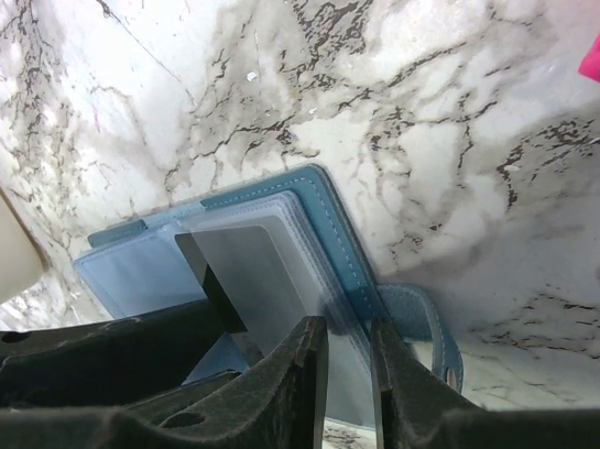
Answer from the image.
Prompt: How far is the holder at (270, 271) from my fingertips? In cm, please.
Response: 3.3 cm.

